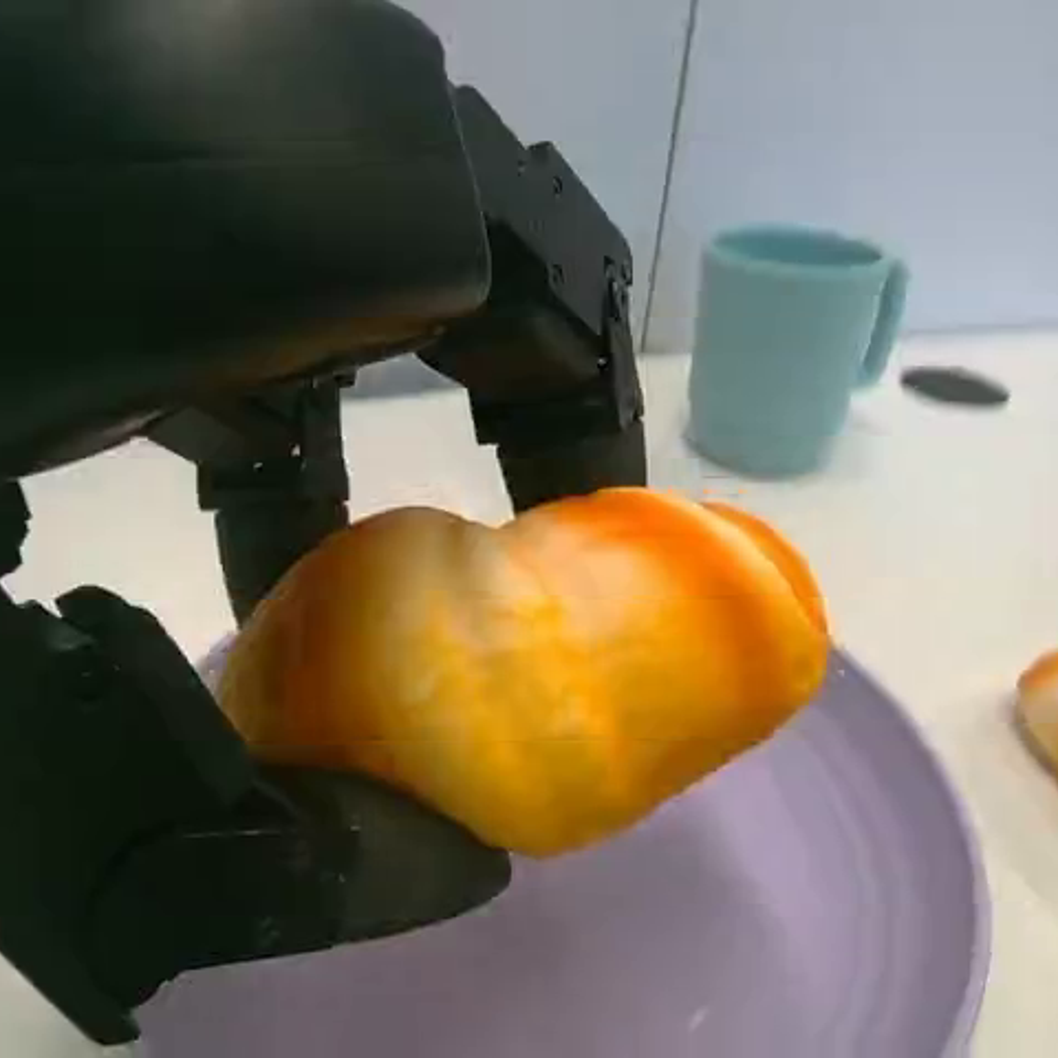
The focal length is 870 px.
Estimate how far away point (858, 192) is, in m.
0.444
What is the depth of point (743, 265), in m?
0.323
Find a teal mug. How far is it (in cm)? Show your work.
Pixel: (790, 340)
Endpoints: (783, 477), (808, 229)
Size in pixels = sqrt((808 - 783)**2 + (477 - 229)**2) = 249 px
True size ~ 10.3 cm
Distance from the camera = focal length * true size / size in pixels = 870 * 10.3 / 249 = 36.0 cm
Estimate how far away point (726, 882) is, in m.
0.207
